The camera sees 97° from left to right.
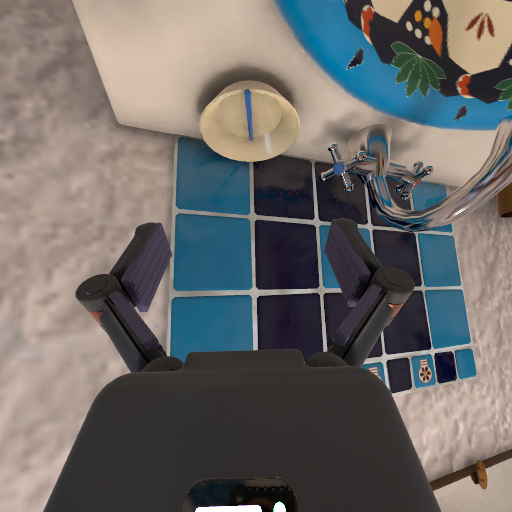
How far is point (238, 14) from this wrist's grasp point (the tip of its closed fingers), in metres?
0.171

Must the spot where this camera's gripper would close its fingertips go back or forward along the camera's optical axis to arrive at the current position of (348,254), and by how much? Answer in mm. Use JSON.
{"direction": "back", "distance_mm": 28}

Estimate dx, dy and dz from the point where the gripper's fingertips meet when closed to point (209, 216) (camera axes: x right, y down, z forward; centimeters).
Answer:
(-5.4, -3.9, 14.9)

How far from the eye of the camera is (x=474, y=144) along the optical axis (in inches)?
12.79

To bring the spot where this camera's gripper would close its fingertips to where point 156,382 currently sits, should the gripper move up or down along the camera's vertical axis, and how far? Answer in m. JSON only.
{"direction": "down", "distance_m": 0.041}

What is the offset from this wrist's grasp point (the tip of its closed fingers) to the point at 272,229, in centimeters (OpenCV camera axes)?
(2.8, -2.5, 17.4)

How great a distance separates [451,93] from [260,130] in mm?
209

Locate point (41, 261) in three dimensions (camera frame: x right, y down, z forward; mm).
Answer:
(-220, 6, 230)

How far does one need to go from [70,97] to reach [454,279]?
2.095 feet

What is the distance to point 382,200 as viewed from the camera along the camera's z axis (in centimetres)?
27.3

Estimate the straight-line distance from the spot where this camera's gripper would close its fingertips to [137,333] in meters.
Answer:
0.079

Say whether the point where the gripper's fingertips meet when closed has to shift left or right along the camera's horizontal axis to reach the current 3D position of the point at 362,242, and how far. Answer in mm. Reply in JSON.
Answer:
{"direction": "right", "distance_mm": 58}

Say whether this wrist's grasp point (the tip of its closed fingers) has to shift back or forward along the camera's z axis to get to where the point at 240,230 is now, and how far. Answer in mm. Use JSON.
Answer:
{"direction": "forward", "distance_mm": 159}

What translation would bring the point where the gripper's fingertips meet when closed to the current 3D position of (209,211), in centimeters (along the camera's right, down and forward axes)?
(-5.5, -4.5, 15.1)

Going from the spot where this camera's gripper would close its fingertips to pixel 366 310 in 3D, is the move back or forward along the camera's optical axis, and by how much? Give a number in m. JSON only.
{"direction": "back", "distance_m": 0.054}

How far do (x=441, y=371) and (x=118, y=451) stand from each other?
0.482 meters

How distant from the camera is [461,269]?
0.429 metres

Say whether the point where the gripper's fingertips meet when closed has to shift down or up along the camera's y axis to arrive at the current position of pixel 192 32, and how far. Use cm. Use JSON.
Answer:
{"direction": "up", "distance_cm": 16.5}

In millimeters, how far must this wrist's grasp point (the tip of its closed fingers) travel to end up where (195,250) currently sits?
153

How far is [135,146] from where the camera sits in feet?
0.909
